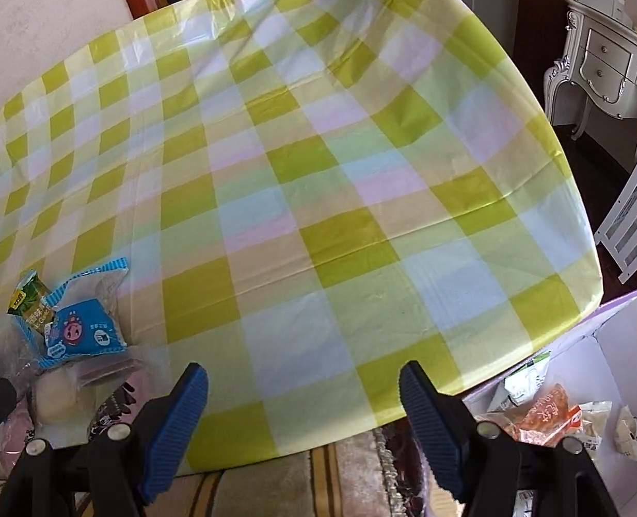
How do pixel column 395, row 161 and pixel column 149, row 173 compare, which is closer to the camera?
Pixel column 395, row 161
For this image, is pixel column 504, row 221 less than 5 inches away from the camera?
No
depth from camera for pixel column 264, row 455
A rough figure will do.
6 inches
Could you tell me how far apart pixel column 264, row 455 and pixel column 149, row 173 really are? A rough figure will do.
12 inches
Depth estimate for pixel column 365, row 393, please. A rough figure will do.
6 inches
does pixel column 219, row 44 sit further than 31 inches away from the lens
No
